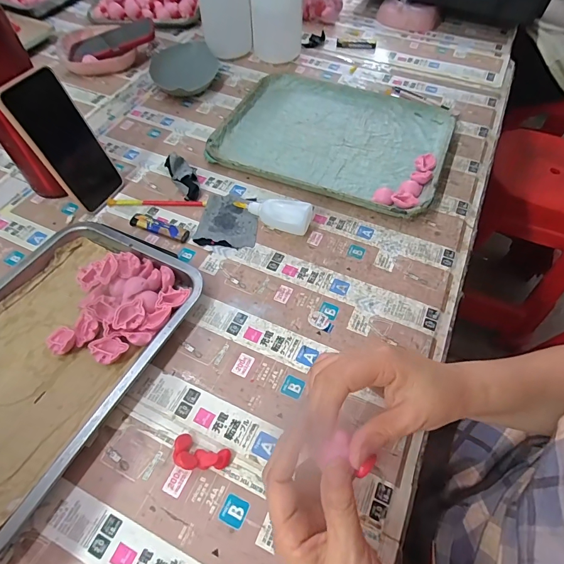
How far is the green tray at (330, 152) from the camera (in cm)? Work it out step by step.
Opposite edges: (220, 125), (436, 189)
Actual size ≈ 35.8 cm
Size in pixels = sqrt((436 - 220)^2 + (189 - 125)^2) = 225 px
Focal length ≈ 370 px
Distance from the camera = focal length * actual size / size in pixels = 370 * 35.8 / 225 = 58.9 cm
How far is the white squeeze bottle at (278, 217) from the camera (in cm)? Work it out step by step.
Opposite edges: (233, 202), (310, 222)
Actual size ≈ 10.5 cm
Size in pixels = sqrt((310 - 233)^2 + (222 - 202)^2) = 80 px
Distance from the camera = focal length * actual size / size in pixels = 370 * 10.5 / 80 = 48.6 cm
